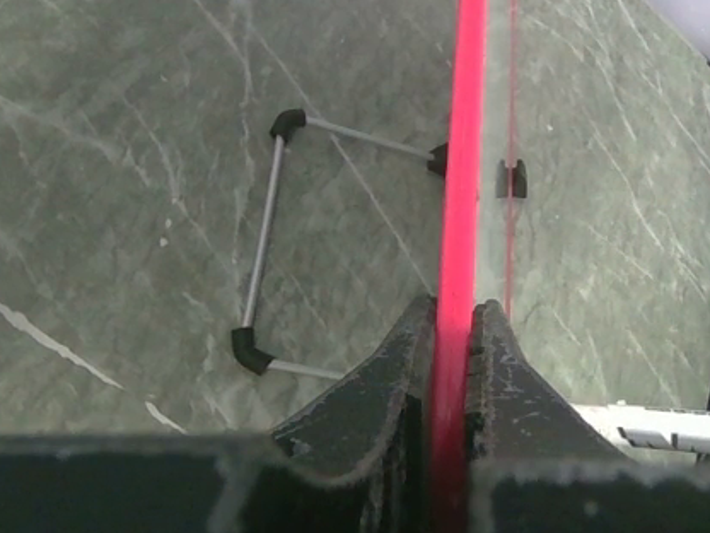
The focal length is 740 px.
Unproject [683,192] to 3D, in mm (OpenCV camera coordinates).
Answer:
(286, -64, 603)

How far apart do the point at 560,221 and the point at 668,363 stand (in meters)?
0.13

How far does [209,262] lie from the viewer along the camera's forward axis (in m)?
0.39

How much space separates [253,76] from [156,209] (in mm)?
108

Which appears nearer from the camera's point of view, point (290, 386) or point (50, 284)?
point (50, 284)

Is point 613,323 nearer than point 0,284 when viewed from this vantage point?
No

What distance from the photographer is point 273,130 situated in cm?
43.5

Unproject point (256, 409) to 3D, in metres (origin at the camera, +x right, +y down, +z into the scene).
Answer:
(-0.045, 0.068, 0.375)

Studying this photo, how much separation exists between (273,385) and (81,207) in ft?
0.41

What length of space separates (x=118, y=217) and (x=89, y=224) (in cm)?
1.3

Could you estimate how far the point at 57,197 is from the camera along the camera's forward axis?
0.37 metres

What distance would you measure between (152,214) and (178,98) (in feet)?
0.24

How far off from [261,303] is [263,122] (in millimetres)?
111

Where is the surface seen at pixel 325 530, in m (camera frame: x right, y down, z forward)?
(-0.002, 0.017, 0.049)

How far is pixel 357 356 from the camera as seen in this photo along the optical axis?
0.41 meters

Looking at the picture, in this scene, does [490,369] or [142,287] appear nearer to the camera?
[490,369]

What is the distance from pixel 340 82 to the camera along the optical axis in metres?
0.47

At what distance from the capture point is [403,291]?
1.434 ft

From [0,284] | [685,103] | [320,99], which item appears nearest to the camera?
[0,284]

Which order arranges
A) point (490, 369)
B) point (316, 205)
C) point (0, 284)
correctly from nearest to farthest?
point (490, 369) → point (0, 284) → point (316, 205)

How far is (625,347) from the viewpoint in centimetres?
50.2

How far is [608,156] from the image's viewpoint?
0.57 metres

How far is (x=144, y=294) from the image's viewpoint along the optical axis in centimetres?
37.3
